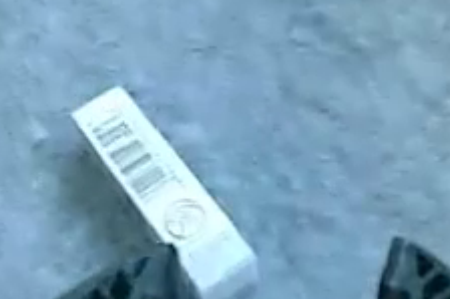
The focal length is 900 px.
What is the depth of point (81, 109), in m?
0.232
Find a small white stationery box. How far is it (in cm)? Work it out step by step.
Position in the image: (163, 197)
Endpoints: (100, 95), (238, 295)
Apparent span = sqrt((238 - 100)^2 + (295 - 95)^2) = 243 px
Real span ≈ 6.2 cm
Distance from the camera = focal length * real span / apparent span = 900 * 6.2 / 243 = 23.0 cm
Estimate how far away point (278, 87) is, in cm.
25.0
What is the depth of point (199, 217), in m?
0.211
